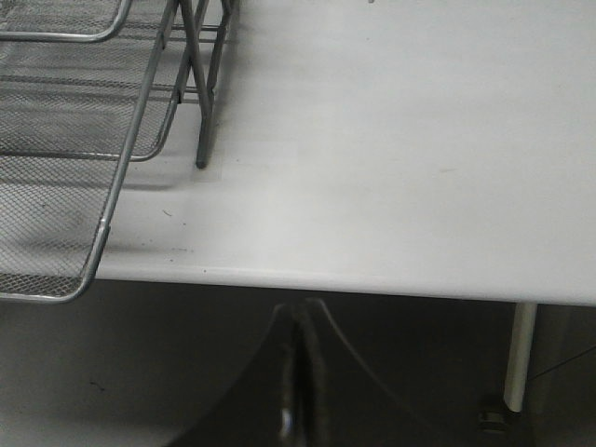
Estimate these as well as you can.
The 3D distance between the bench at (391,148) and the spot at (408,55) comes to 14.1 cm.
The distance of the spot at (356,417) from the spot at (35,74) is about 56.7 cm.
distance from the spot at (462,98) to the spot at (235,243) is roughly 29.3 cm
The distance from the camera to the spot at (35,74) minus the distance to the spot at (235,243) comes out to 9.9 cm.
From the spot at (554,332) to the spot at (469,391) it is 25.7 cm.
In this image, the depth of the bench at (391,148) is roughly 46.7 cm.
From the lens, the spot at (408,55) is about 53.6 cm away.
